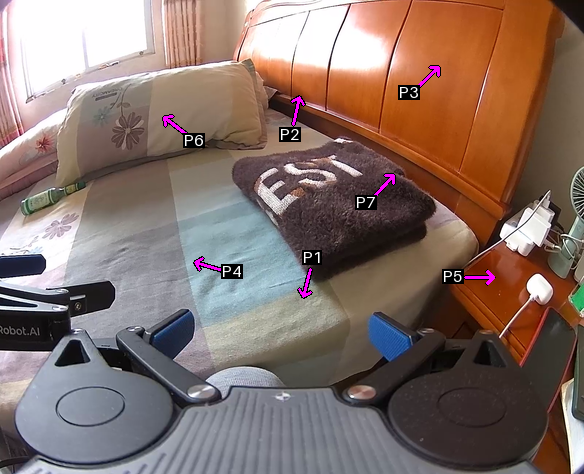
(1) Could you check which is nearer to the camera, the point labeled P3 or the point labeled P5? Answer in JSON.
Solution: {"answer": "point labeled P5"}
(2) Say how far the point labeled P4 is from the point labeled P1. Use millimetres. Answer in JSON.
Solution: {"answer_mm": 161}
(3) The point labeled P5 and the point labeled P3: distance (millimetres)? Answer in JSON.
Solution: {"answer_mm": 468}
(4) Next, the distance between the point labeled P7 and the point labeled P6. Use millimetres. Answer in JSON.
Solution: {"answer_mm": 591}
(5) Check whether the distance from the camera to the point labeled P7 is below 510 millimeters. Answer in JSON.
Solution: {"answer": true}
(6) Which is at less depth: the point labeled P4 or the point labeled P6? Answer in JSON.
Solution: {"answer": "point labeled P4"}
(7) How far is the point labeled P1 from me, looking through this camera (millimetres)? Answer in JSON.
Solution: {"answer_mm": 340}
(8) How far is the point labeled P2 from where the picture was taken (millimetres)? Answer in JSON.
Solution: {"answer_mm": 918}
